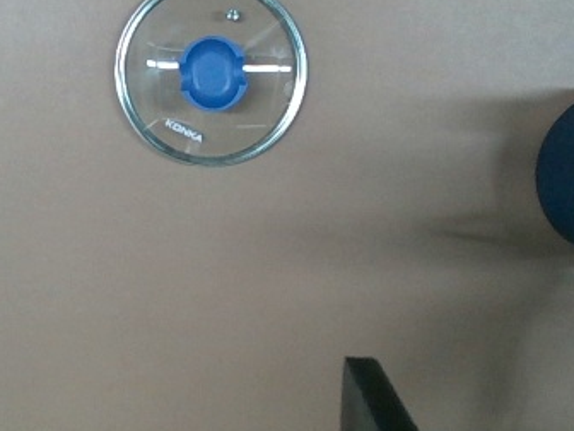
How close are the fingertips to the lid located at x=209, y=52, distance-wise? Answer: 41 centimetres in a straight line.
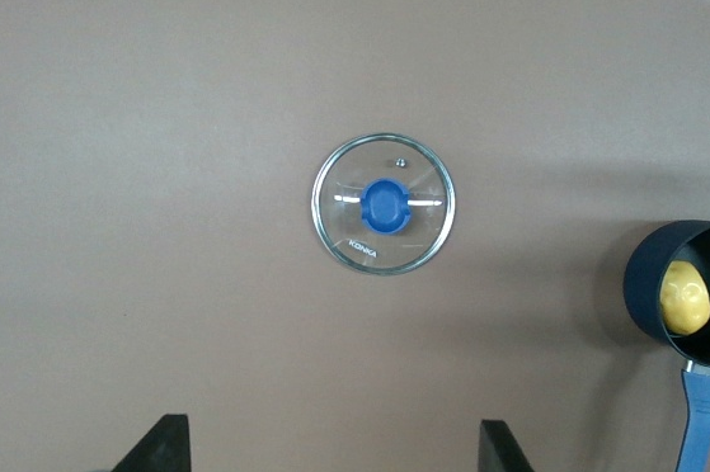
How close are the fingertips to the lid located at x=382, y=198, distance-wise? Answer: 41 centimetres in a straight line.
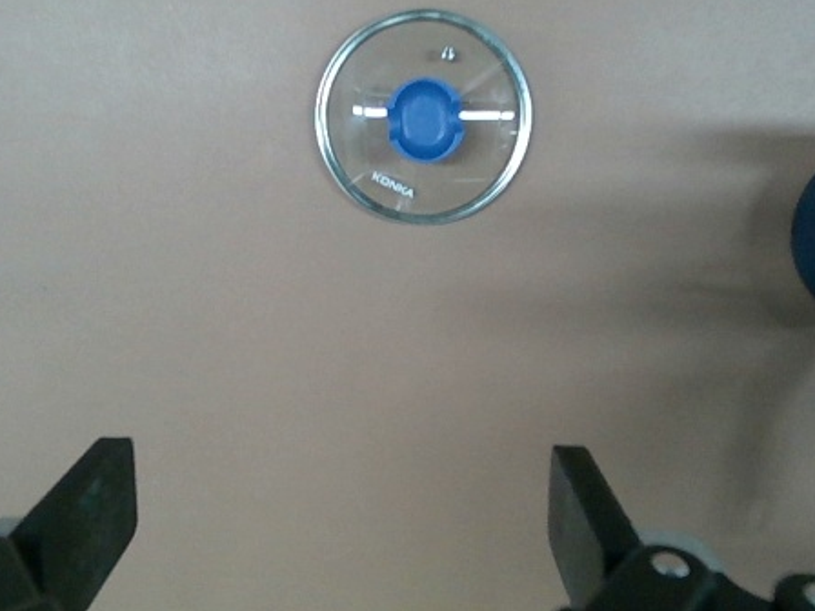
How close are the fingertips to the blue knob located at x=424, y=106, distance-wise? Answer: 38 centimetres in a straight line.
